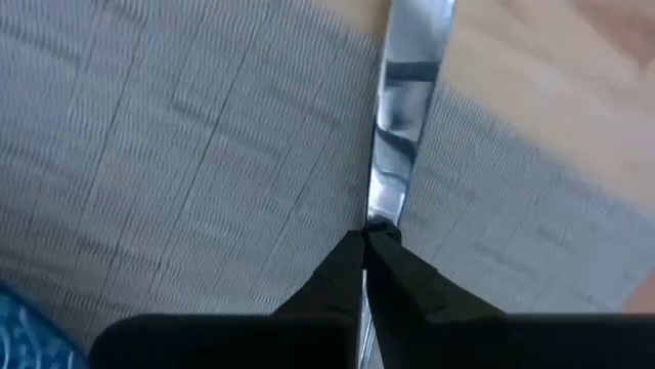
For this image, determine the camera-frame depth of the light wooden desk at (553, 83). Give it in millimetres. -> 107
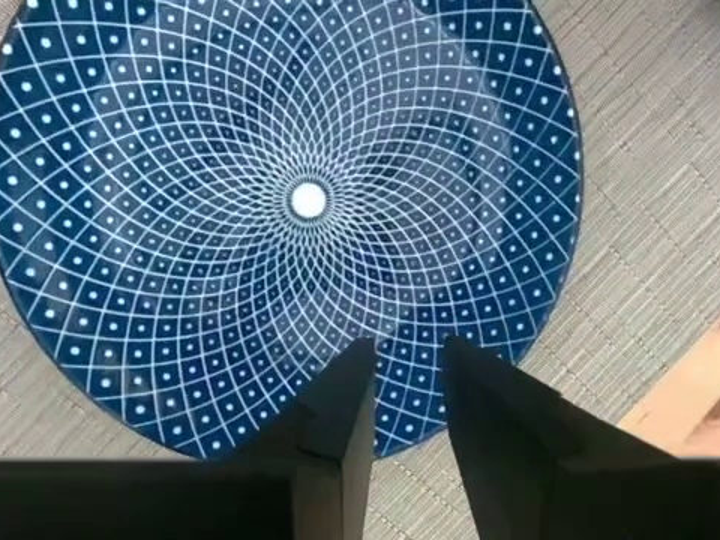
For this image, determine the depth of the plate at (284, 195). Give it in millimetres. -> 189
